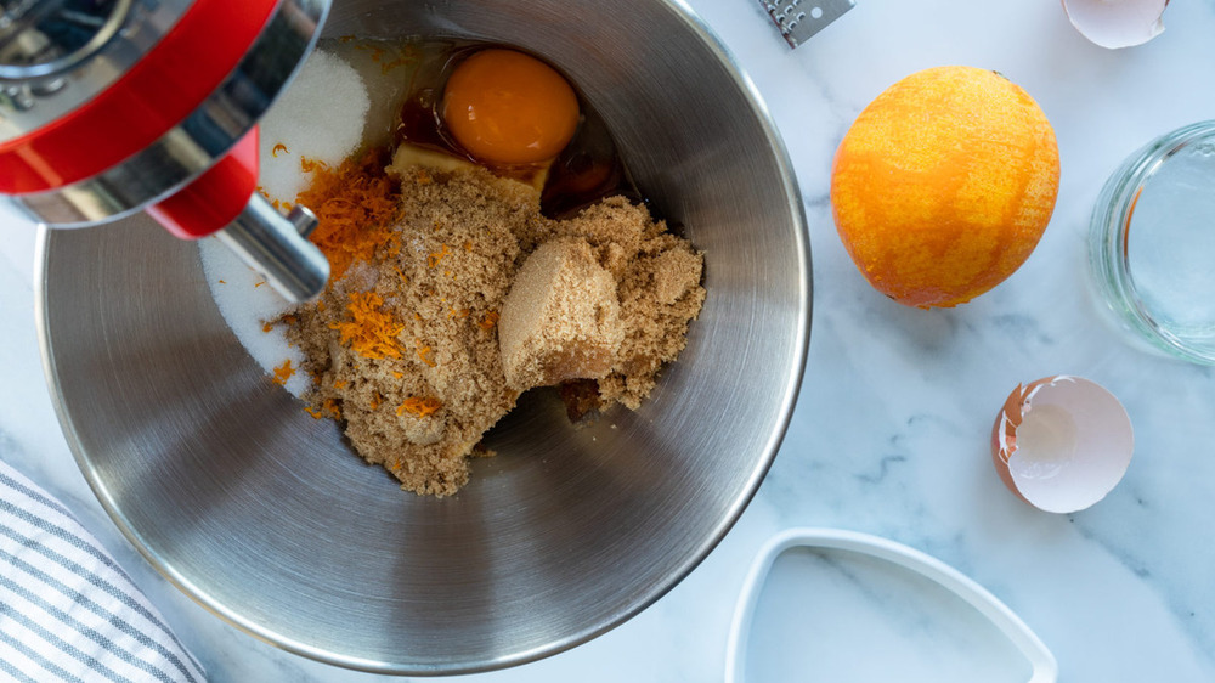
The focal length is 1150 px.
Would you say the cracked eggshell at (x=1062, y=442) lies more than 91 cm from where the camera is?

No

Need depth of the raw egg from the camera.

Roughly 36.0 cm.

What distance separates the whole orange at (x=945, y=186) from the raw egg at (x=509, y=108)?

That's roughly 13.5 cm.

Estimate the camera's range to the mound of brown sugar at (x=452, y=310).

About 34.5 cm from the camera.

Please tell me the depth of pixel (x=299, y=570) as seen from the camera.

Estimated at 34.9 cm.

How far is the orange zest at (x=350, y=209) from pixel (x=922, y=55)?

Roughly 19.0 cm in a straight line.

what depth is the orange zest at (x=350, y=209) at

Estimated at 35.0 cm.

